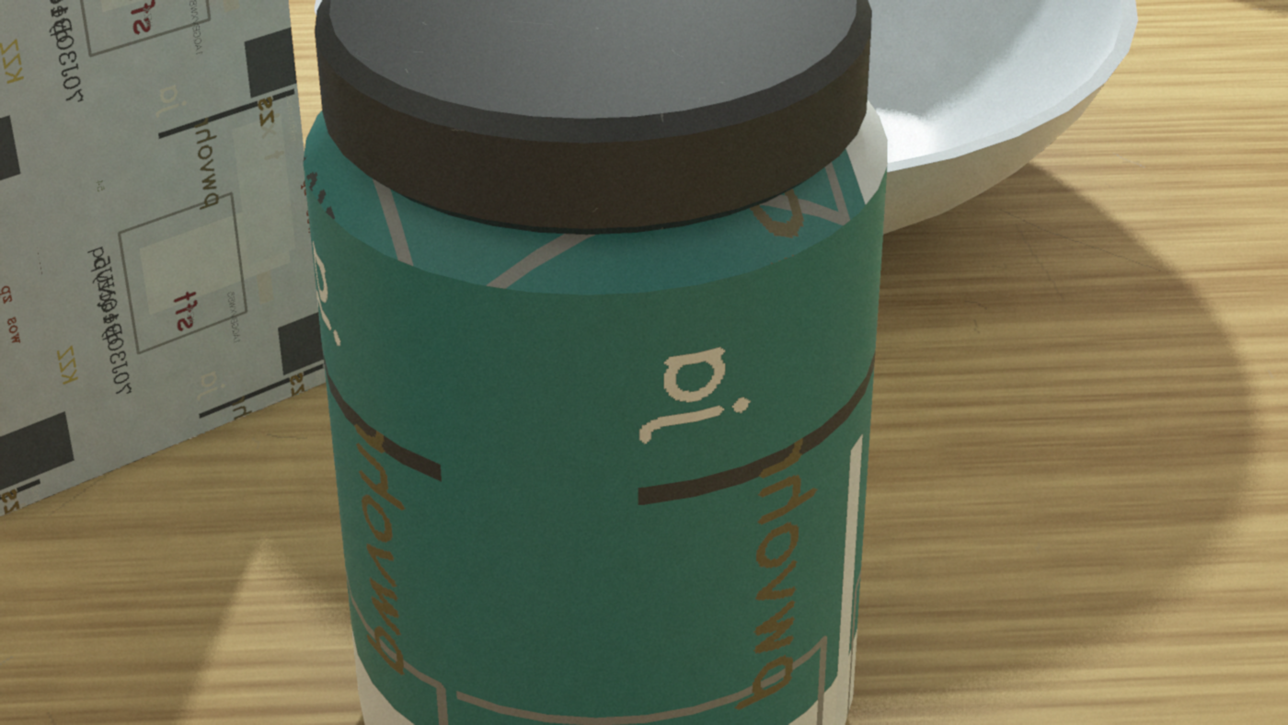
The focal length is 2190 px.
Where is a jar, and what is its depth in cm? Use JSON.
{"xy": [599, 353], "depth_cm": 25.5}
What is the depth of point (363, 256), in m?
0.262
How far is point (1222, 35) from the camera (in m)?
0.525
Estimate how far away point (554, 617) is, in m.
0.278
